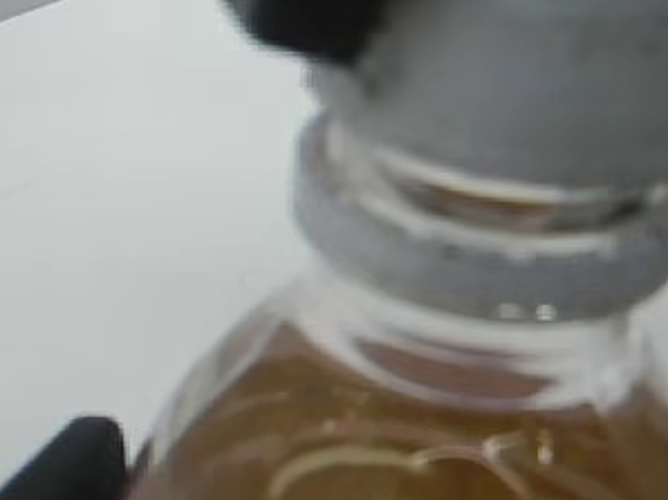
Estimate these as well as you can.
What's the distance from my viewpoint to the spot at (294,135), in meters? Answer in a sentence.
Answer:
Relative to the camera, the spot at (294,135) sits at a depth of 0.491 m.
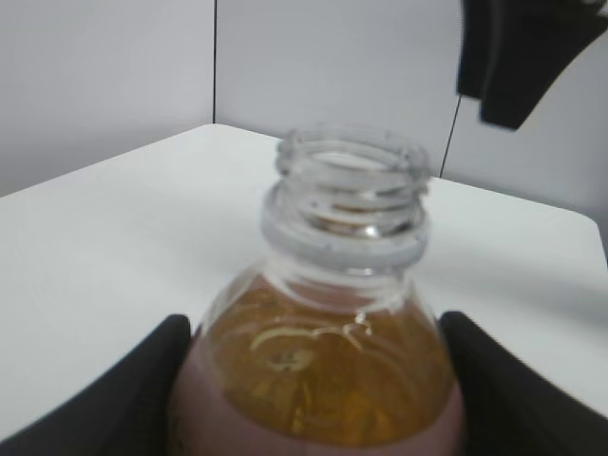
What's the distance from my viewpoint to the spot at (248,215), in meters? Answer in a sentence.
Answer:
Relative to the camera, the spot at (248,215) sits at a depth of 0.450 m.
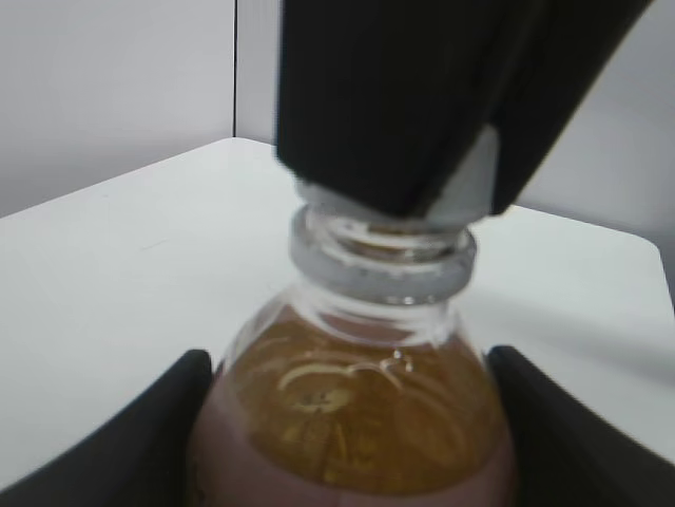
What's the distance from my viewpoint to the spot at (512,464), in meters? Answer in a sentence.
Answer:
Relative to the camera, the spot at (512,464) sits at a depth of 0.099 m.
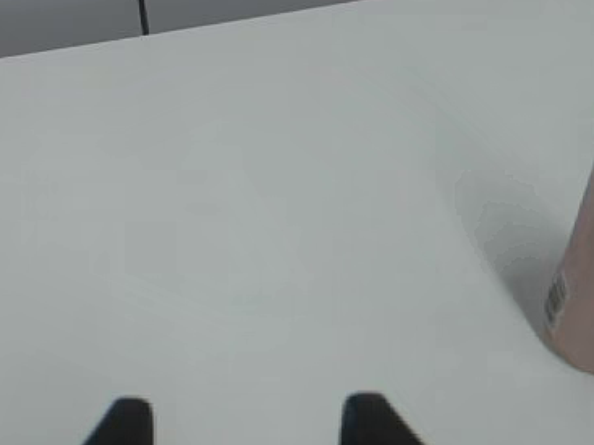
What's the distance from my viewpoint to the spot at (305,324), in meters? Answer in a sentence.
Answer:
Relative to the camera, the spot at (305,324) sits at a depth of 0.468 m.
